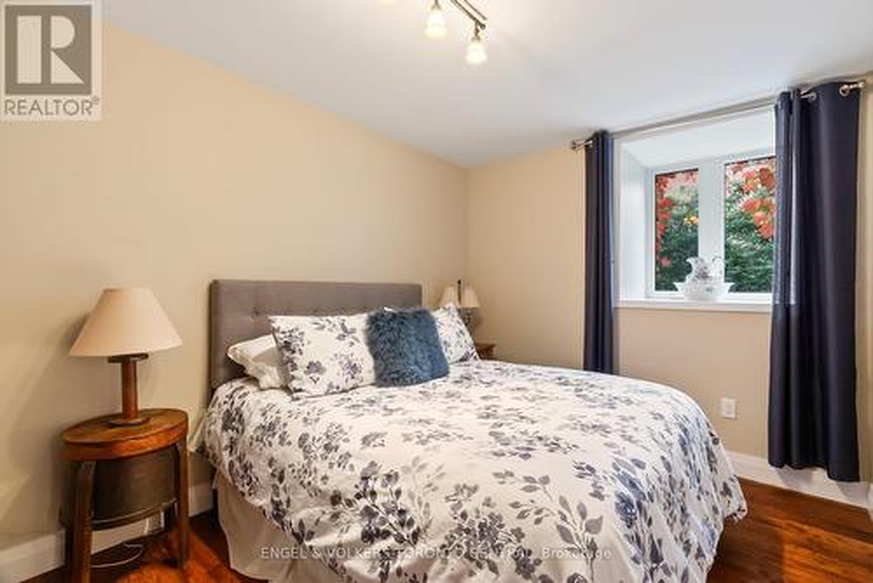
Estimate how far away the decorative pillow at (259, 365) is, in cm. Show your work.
Edge pixels: (249, 339), (264, 389)
Actual size: about 25.3 cm
Apparent size = sqrt((264 - 249)^2 + (389 - 339)^2) = 52 px
Focal length: about 410 px
Distance from the camera = focal length * actual size / apparent size = 410 * 25.3 / 52 = 199.5 cm
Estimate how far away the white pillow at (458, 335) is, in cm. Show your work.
Edge pixels: (445, 307), (463, 361)
Actual size: about 36.7 cm
Apparent size = sqrt((463 - 445)^2 + (361 - 307)^2) = 57 px
Distance from the camera = focal length * actual size / apparent size = 410 * 36.7 / 57 = 264.0 cm
